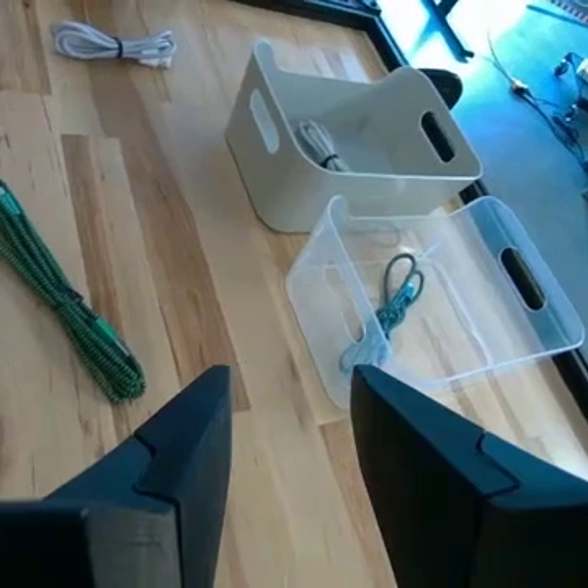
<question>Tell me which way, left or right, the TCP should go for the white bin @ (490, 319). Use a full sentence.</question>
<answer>The side of the gripper that the white bin @ (490, 319) is on is the right.</answer>
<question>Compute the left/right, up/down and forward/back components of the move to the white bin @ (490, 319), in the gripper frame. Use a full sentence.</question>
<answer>The TCP reaches the white bin @ (490, 319) after a tool-frame translation of 0.211 m to the right, 0.134 m down and 0.351 m forward.</answer>
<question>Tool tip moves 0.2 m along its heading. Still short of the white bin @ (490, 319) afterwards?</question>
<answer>yes</answer>
